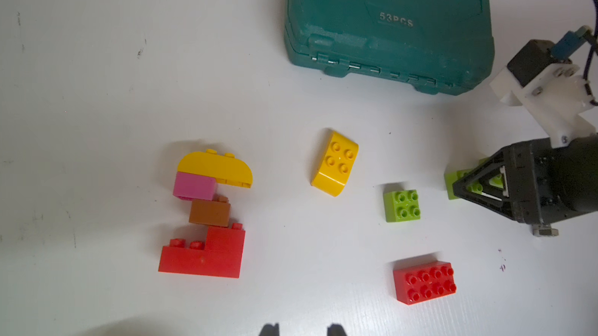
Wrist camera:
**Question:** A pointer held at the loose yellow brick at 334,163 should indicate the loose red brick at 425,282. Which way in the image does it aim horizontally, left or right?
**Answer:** Right

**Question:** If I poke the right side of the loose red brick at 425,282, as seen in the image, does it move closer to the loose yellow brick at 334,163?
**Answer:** Yes

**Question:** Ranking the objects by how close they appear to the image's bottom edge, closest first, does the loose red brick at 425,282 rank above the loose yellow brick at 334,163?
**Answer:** Yes

